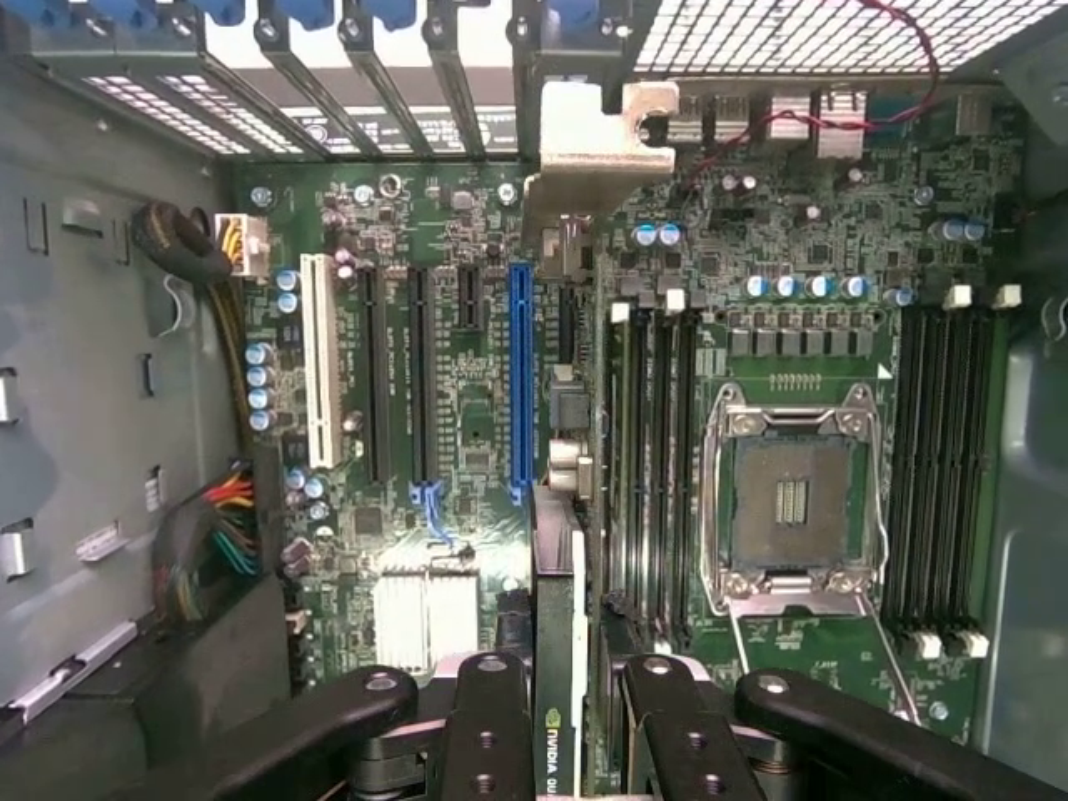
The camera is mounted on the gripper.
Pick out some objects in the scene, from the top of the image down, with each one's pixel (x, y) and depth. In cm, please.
1. green computer motherboard: [785, 277]; 26.3 cm
2. silver metal bracket: [70, 673]; 17.7 cm

